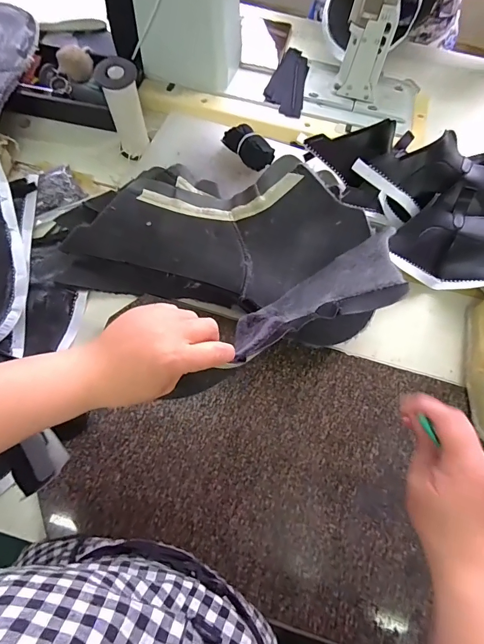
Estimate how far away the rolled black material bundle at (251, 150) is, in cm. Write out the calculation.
Edge pixels: (230, 128), (268, 165)
Real size: about 9.0 cm
Size in pixels = sqrt((268 - 230)^2 + (165 - 128)^2) = 53 px
Focal length: about 370 px
Depth = focal length * real size / size in pixels = 370 * 9.0 / 53 = 62.8 cm
